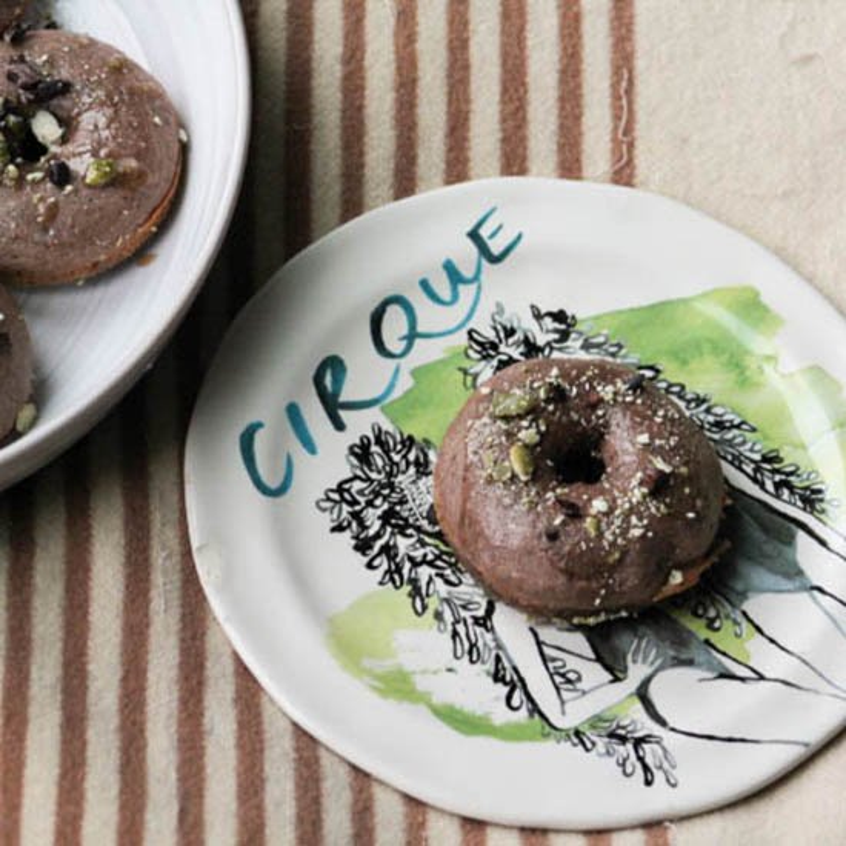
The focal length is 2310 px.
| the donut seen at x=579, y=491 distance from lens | 62 cm |
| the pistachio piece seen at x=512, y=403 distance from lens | 62 cm |
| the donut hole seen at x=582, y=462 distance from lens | 64 cm |
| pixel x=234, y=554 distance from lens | 64 cm |
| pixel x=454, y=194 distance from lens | 68 cm |
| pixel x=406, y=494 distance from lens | 65 cm |
